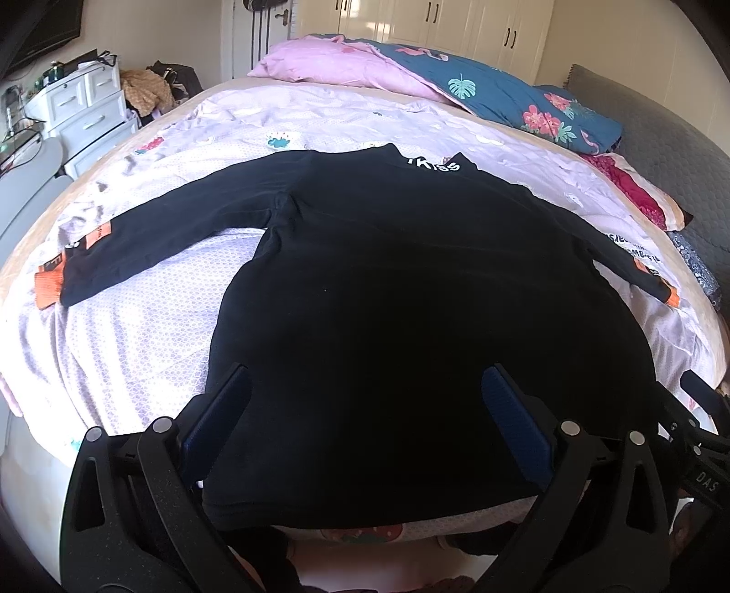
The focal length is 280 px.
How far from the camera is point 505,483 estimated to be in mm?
127

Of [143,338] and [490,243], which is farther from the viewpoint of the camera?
[490,243]

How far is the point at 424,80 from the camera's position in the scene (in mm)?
899

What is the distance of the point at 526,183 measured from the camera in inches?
18.34

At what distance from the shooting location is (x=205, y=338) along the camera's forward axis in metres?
0.177

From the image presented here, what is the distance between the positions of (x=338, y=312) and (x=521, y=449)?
141mm

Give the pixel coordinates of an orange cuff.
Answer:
(49, 285)

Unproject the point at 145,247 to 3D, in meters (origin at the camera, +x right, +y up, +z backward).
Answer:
(-0.218, 0.043, -0.214)

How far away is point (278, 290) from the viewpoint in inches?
7.46

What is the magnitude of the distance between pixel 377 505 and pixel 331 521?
0.086ft

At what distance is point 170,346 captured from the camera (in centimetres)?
16.7

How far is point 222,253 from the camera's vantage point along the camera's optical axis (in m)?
0.228

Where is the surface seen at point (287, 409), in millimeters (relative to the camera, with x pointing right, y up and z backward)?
(-43, -67, -143)

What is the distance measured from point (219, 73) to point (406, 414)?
3.752 metres

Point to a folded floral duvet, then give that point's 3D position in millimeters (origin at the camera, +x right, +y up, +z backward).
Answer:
(501,95), at (551, 786, -829)

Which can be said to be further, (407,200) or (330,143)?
(330,143)

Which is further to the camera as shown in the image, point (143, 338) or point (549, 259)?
point (549, 259)

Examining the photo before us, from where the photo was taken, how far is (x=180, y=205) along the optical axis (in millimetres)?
258

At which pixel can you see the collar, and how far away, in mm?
[433, 163], 429 mm

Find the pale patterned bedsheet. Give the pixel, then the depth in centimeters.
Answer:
(136, 329), 16.7 centimeters

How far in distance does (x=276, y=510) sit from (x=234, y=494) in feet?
0.081
